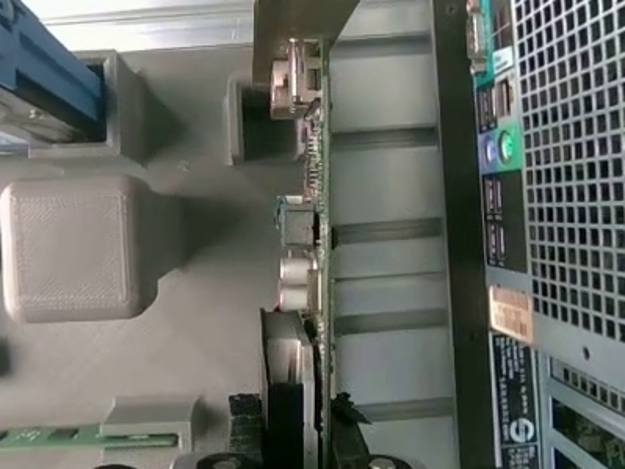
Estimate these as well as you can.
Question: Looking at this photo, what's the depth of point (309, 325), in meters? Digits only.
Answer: 0.145

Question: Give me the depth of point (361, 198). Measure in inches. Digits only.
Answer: 10.7

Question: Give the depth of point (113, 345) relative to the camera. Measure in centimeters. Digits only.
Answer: 25.7

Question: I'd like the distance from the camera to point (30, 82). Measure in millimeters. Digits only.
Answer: 153

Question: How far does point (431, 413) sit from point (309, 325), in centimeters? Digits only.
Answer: 15.2

